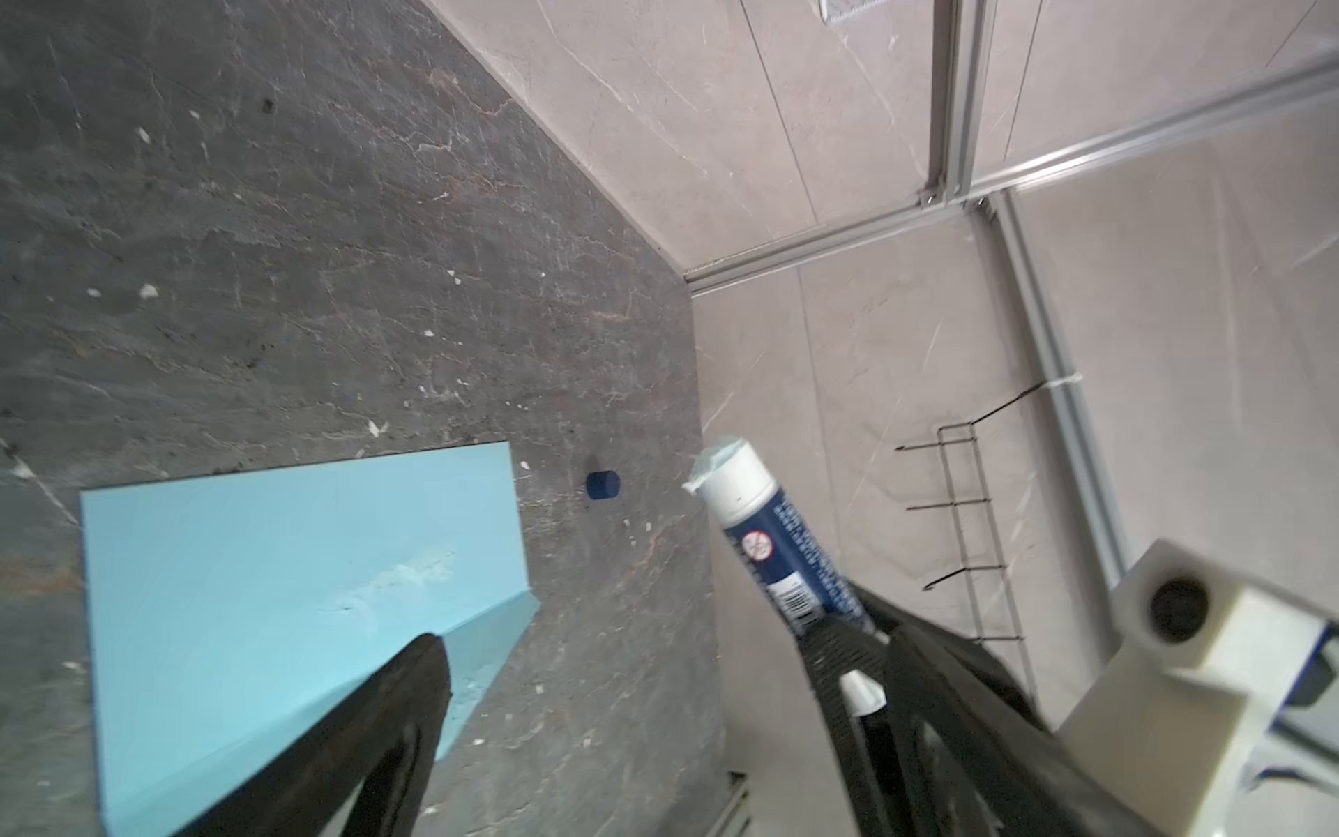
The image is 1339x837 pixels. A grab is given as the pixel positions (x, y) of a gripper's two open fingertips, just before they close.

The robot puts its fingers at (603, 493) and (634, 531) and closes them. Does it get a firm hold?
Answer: No

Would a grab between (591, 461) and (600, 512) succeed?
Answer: Yes

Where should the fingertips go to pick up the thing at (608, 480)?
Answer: [[595, 462], [600, 511]]

